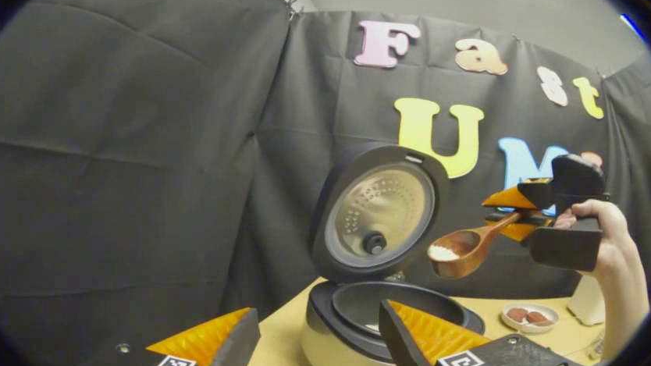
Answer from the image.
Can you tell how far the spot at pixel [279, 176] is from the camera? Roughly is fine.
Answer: It's 95cm away.
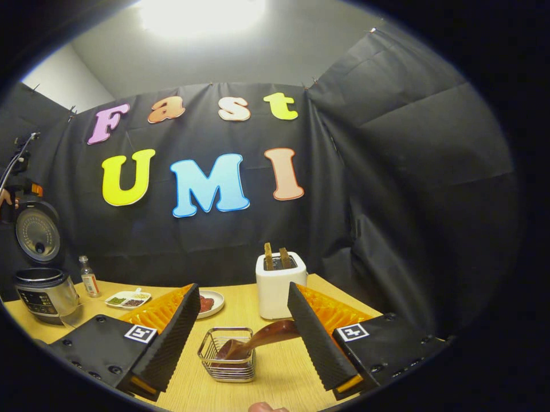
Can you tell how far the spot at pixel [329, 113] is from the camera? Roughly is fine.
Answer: It's 96cm away.
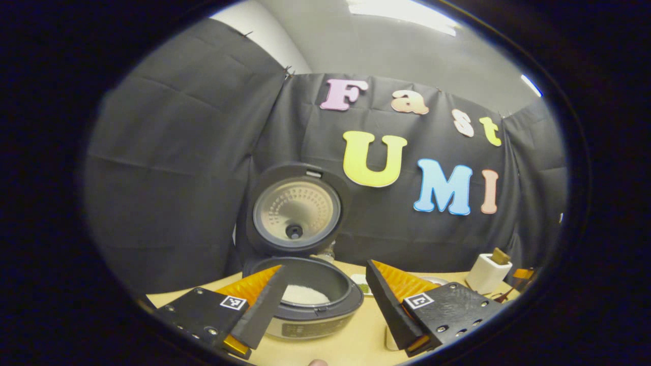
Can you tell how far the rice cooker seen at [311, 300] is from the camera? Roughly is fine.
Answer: It's 32cm away.
